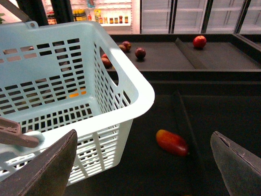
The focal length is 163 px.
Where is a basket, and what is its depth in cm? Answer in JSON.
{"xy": [122, 94], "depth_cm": 23.8}
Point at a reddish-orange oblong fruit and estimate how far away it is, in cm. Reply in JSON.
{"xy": [172, 142], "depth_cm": 54.7}
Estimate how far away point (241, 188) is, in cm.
7.6
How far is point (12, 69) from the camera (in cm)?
33.1
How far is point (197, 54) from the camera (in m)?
1.124
